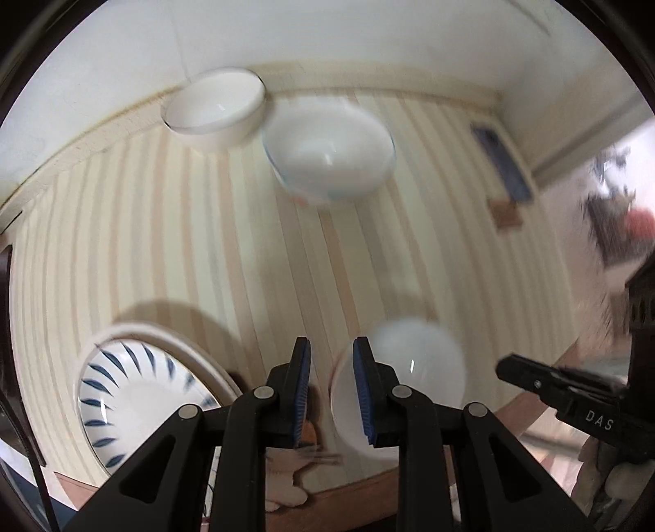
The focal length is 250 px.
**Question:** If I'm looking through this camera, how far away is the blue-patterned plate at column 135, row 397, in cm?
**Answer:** 17.8 cm.

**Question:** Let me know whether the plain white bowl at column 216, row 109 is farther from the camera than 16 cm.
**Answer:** Yep.

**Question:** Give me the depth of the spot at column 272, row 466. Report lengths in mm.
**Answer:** 186 mm.

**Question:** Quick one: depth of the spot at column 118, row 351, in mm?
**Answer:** 163 mm.

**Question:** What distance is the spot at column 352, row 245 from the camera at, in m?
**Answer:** 0.245 m.

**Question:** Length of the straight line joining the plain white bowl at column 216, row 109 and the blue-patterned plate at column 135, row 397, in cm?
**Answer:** 34.5 cm.

